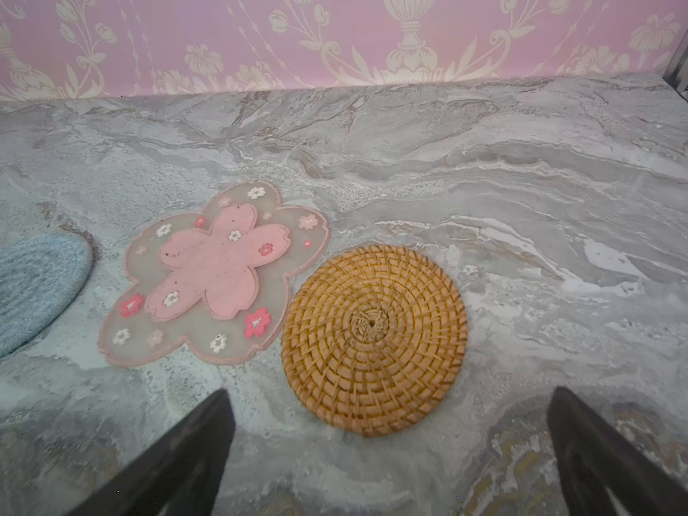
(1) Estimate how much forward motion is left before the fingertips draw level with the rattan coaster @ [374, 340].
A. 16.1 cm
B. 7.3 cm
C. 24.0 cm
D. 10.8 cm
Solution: B
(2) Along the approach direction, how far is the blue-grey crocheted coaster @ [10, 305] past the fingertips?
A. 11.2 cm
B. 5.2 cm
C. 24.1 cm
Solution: A
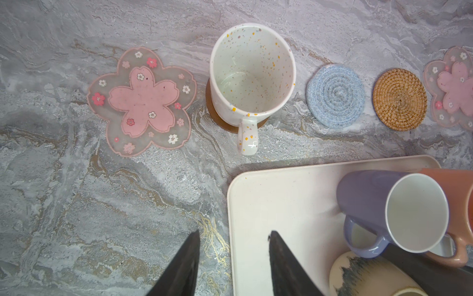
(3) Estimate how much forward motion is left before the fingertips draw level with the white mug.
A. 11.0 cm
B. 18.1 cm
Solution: B
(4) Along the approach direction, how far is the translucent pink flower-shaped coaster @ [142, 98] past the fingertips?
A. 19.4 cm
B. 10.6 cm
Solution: A
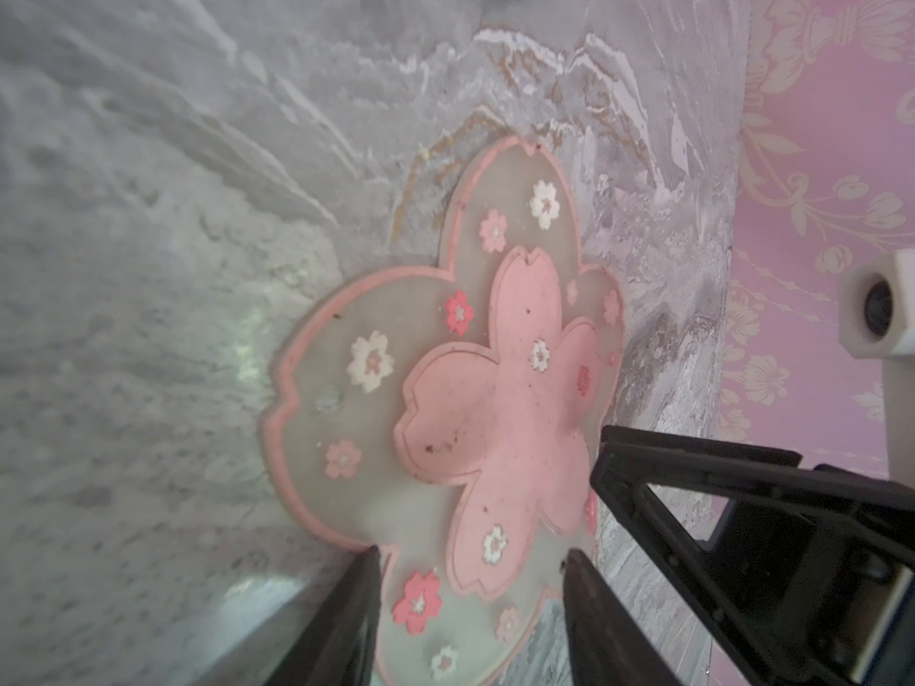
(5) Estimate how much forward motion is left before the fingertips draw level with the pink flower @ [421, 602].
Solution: 0.7 cm
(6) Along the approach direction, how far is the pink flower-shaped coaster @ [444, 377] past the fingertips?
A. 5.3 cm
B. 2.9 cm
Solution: B
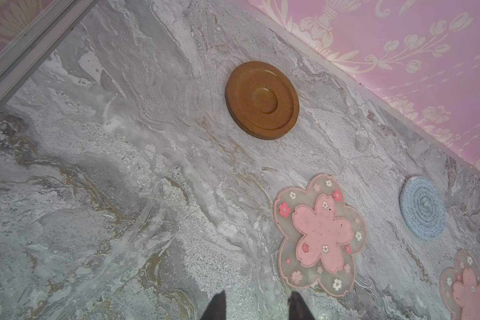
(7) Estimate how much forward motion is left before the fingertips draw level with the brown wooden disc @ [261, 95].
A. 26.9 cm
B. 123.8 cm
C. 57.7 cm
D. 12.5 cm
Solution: A
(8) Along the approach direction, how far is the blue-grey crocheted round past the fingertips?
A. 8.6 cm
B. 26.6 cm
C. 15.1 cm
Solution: B
